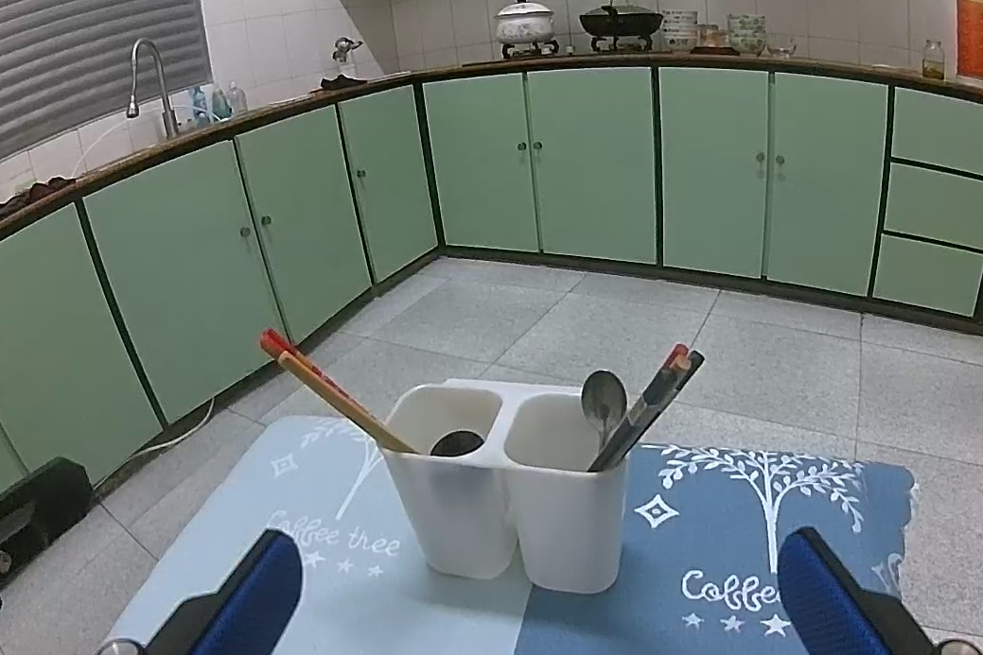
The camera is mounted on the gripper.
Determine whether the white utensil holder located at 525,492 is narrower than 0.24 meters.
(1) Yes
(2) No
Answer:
(1)
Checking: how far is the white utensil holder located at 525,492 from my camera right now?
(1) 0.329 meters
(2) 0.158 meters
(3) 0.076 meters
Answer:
(1)
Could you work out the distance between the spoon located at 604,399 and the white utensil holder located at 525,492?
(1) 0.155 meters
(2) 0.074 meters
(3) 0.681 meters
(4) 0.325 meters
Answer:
(2)
